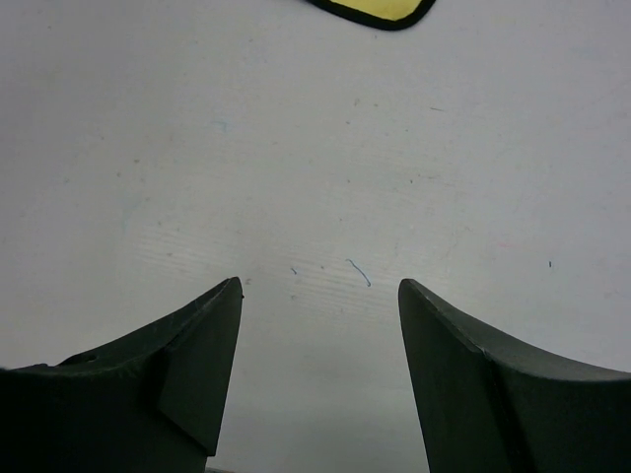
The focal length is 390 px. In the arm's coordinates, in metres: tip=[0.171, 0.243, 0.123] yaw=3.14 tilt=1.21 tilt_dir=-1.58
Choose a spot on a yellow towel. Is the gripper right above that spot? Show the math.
Yellow towel: at (392, 15)
Spot straight below the gripper: (321, 325)
Gap right in the picture ≈ 0.060 m
Gap up in the picture ≈ 0.251 m
Picture right, in the arm's axes = (cos(yaw), sin(yaw)) = (cos(3.14), sin(3.14)) = (-1.000, 0.002)
Picture up, in the arm's axes = (-sin(yaw), cos(yaw)) = (-0.002, -1.000)
Move = gap right × picture right + gap up × picture up = 0.060 × (-1.000, 0.002) + 0.251 × (-0.002, -1.000) = (-0.061, -0.251) m
New position = tip + move = (0.171, 0.243) + (-0.061, -0.251) = (0.110, -0.008) m
Distance to move = √((-0.061)² + (-0.251)²) = 0.258 m
Lined up (within 0.02 m)? 0.258 ≥ 0.02, so no
